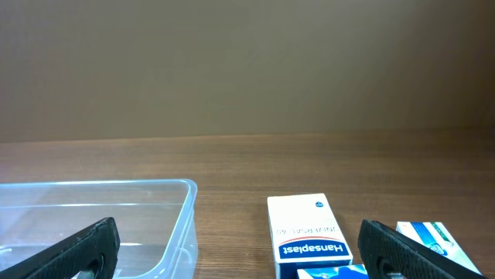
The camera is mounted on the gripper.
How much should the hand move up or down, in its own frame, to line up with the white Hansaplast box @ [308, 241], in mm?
down 149 millimeters

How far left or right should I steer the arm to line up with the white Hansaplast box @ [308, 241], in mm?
right 69 millimeters

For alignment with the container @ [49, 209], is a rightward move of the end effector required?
no

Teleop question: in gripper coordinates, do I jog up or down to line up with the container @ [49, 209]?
down

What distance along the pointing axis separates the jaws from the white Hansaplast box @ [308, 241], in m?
0.13 meters

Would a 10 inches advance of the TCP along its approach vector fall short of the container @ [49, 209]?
no

